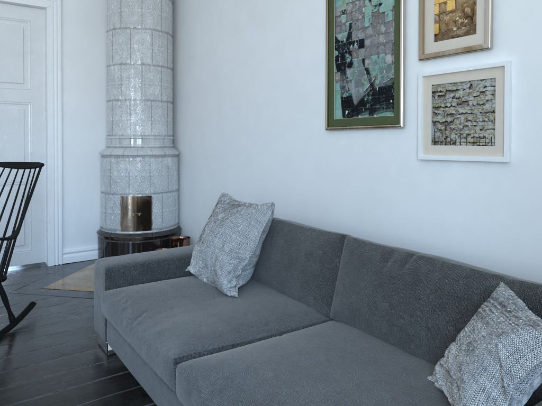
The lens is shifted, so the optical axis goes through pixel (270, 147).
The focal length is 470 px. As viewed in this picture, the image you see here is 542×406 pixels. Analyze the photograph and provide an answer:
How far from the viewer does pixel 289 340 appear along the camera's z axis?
180 cm

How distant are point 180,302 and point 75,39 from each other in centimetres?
311

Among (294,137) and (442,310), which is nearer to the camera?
(442,310)

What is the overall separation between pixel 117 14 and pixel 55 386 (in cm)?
302

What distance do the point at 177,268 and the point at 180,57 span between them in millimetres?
2351

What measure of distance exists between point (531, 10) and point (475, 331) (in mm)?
1226

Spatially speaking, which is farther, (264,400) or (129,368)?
(129,368)

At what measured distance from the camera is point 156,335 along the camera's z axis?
1903mm

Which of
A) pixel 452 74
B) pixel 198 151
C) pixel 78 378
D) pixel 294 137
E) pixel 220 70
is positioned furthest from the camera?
pixel 198 151

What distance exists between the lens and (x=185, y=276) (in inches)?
107

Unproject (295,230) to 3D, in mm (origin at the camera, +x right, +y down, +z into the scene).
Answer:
(125, 428, 2410)

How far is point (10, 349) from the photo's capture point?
2.56m

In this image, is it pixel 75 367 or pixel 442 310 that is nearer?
pixel 442 310

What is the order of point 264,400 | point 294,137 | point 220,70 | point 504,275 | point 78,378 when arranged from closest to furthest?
point 264,400
point 504,275
point 78,378
point 294,137
point 220,70

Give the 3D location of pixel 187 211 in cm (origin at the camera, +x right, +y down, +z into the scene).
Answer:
(-78, 60, 433)

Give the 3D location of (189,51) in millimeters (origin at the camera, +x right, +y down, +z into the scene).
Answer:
(-748, -879, 4265)

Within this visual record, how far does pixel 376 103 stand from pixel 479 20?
65 cm

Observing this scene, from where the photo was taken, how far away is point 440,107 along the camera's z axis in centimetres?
211

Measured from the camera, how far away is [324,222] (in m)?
2.77

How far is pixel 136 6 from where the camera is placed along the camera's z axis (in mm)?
4083

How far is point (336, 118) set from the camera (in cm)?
267

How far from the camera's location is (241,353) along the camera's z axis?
1.68 meters

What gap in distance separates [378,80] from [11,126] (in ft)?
11.0
